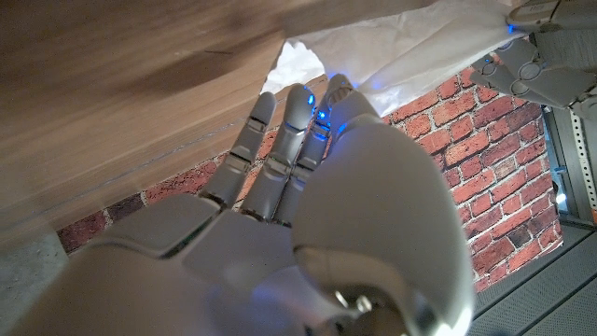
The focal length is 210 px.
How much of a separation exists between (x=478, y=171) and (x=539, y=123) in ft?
1.043

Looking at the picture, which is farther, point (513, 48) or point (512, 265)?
point (512, 265)

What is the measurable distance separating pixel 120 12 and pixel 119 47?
0.019 meters

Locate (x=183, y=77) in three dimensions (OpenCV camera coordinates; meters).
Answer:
(-0.078, -0.059, 0.136)

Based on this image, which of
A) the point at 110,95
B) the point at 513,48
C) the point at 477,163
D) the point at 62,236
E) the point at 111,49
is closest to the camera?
the point at 111,49

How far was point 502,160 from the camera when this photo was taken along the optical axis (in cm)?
75.1

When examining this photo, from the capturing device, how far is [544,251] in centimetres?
82.0

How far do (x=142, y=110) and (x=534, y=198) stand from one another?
1203 mm

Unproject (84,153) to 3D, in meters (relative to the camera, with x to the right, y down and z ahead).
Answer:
(-0.183, -0.017, 0.174)

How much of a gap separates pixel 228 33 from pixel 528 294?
79.77 inches

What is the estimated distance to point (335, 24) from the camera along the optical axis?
0.166 meters

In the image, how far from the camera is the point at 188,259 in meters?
0.056

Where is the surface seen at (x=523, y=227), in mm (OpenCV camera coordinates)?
(848, 183, 793)

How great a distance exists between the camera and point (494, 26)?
0.168 m

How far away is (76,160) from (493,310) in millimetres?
1910

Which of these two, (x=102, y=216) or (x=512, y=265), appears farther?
(x=512, y=265)

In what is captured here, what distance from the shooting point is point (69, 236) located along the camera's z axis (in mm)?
504

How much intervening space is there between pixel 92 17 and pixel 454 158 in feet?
2.857

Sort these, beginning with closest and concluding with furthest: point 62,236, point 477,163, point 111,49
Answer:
1. point 111,49
2. point 62,236
3. point 477,163

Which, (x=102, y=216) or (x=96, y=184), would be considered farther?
(x=102, y=216)

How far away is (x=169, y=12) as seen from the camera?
0.086 metres

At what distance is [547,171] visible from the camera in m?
0.797

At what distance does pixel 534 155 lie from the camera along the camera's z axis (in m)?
0.779
